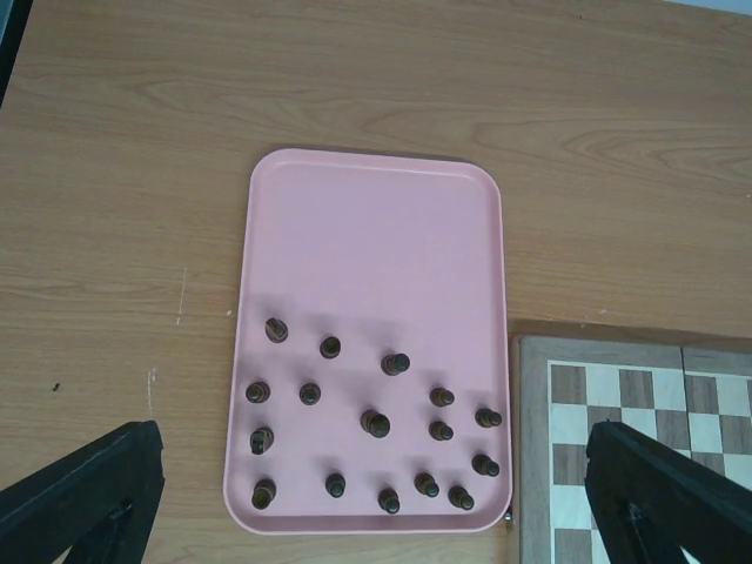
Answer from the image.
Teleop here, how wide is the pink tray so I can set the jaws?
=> 22.2 centimeters
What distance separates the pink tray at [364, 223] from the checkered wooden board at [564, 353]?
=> 19.9 centimeters
